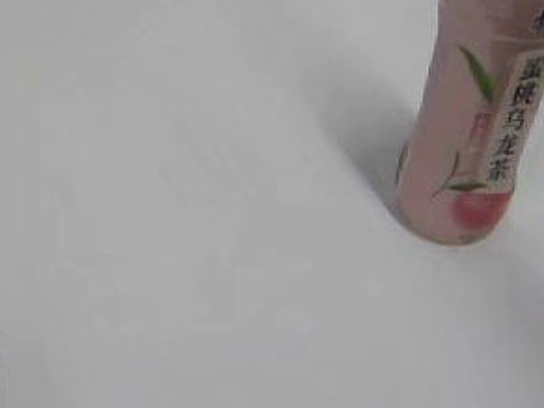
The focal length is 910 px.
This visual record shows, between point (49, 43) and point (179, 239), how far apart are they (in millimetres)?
185

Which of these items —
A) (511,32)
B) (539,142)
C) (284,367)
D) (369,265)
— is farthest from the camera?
(539,142)

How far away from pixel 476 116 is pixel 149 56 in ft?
0.781

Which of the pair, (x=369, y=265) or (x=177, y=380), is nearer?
(x=177, y=380)

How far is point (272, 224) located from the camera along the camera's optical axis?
19.51 inches

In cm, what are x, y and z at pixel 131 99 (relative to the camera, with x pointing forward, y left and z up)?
(55.6, 8.6, 6.4)

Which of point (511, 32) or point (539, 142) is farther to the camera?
point (539, 142)

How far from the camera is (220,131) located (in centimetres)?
54.3

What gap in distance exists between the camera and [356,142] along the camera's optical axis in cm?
54.4

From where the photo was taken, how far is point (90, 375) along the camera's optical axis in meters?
0.426

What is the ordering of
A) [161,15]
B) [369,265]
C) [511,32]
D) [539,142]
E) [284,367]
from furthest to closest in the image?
[161,15] → [539,142] → [369,265] → [284,367] → [511,32]

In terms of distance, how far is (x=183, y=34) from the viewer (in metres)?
0.604

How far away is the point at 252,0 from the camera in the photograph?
63.7cm

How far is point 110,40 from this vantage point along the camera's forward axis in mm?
594

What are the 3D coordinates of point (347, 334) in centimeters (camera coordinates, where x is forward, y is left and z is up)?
(45.1, -3.7, -6.3)

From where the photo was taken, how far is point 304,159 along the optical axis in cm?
53.1

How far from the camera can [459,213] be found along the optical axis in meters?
0.476

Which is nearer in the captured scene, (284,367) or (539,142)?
(284,367)

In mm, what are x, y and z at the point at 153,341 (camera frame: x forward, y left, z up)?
(441, 56, -65)

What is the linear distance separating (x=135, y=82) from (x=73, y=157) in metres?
0.074

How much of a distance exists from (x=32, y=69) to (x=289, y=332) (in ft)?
0.804

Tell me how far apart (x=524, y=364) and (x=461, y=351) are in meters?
0.030

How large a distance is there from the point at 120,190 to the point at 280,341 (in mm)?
128
